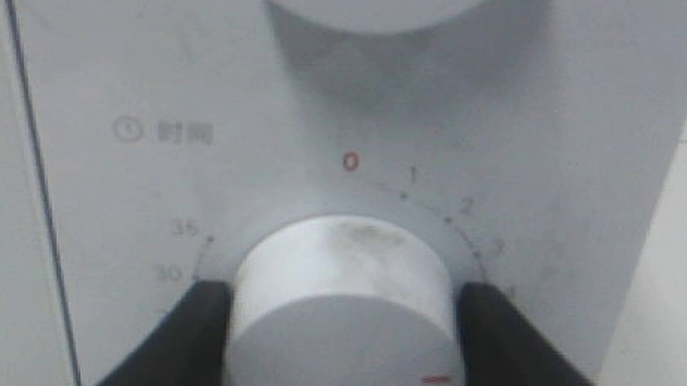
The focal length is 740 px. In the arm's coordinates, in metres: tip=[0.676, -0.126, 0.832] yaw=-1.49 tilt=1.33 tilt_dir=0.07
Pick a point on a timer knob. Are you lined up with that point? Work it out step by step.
Timer knob: pixel (337, 358)
Spot straight below the gripper: (340, 334)
Error right in the image ≈ -0.002 m
Error up in the image ≈ -0.013 m
Image right, in the arm's axes = (cos(yaw), sin(yaw)) = (cos(-1.49), sin(-1.49)) = (0.081, -0.997)
Image up, in the arm's axes = (-sin(yaw), cos(yaw)) = (0.997, 0.081)
Move = error right * image right + error up * image up = -0.002 * (0.081, -0.997) + (-0.013) * (0.997, 0.081) = (-0.013, 0.001) m
New position = tip + move = (0.676, -0.126) + (-0.013, 0.001) = (0.663, -0.125) m
Distance to move = sqrt((-0.013)^2 + 0.001^2) = 0.013 m
Lined up (within 0.02 m)? 0.013 < 0.02, so yes
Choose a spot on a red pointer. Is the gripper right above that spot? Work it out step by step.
Red pointer: pixel (432, 379)
Spot straight below the gripper: (340, 334)
Error right in the image ≈ 0.012 m
Error up in the image ≈ -0.014 m
Image right, in the arm's axes = (cos(yaw), sin(yaw)) = (cos(-1.49), sin(-1.49)) = (0.081, -0.997)
Image up, in the arm's axes = (-sin(yaw), cos(yaw)) = (0.997, 0.081)
Move = error right * image right + error up * image up = 0.012 * (0.081, -0.997) + (-0.014) * (0.997, 0.081) = (-0.013, -0.013) m
New position = tip + move = (0.676, -0.126) + (-0.013, -0.013) = (0.663, -0.139) m
Distance to move = sqrt((-0.013)^2 + (-0.013)^2) = 0.018 m
Lined up (within 0.02 m)? 0.018 < 0.02, so yes
